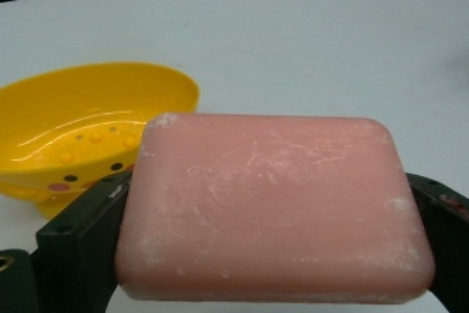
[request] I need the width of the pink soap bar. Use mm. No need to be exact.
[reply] Maybe 49 mm.
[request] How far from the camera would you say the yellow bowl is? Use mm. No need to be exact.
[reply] About 182 mm.
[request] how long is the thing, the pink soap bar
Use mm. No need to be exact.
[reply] close to 72 mm
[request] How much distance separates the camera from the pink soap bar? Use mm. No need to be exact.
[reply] 73 mm or so.
